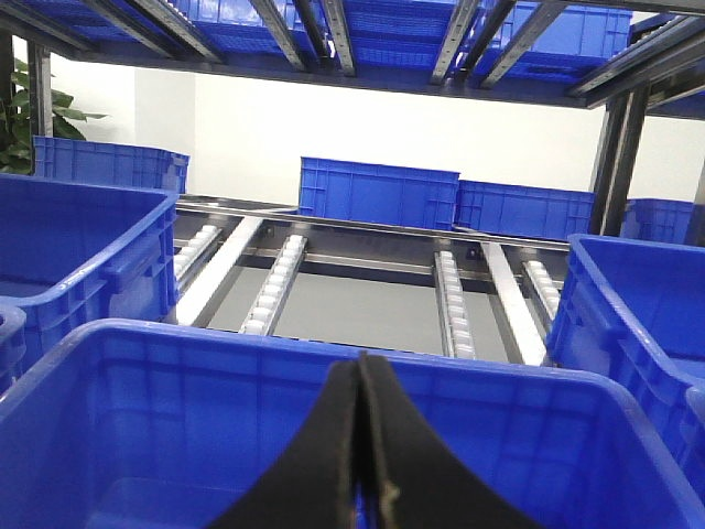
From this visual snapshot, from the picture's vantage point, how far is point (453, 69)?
164.5 cm

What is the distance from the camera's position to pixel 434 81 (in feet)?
5.485

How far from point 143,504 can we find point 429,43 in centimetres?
125.3

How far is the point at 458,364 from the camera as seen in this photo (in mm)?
412

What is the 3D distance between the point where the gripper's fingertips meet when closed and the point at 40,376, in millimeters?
331

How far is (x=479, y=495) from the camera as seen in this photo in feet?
0.222

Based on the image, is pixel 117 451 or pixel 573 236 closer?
pixel 117 451

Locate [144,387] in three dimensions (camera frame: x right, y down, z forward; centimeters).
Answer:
(-17.1, 10.8, 43.9)

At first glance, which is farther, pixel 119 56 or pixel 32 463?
pixel 119 56

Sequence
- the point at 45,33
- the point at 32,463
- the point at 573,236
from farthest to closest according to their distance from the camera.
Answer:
the point at 45,33, the point at 573,236, the point at 32,463

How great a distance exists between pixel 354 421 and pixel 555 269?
97.5 centimetres

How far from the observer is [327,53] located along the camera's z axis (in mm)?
1645

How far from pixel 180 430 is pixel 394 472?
1.393 feet

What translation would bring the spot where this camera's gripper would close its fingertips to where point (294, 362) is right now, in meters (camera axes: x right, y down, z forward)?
(-0.049, 0.052, 0.300)

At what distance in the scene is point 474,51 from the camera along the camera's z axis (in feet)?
4.663

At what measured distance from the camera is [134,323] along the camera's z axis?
0.426 meters

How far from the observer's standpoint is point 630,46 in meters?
1.244

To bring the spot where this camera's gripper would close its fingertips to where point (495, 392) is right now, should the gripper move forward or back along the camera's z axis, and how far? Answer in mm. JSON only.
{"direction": "forward", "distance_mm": 298}

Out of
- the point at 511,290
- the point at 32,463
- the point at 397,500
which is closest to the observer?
the point at 397,500

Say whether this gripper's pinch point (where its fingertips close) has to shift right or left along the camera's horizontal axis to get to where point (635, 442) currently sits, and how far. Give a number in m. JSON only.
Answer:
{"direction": "right", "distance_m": 0.184}

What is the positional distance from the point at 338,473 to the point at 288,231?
3.156 ft

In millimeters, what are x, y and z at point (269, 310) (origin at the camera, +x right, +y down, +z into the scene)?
(-124, 81, 766)

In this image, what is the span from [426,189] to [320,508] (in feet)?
4.122

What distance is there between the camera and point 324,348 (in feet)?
1.371

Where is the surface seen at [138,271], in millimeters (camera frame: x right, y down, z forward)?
(-239, 20, 593)

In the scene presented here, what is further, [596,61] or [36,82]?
[36,82]

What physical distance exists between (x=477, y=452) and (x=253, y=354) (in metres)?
0.196
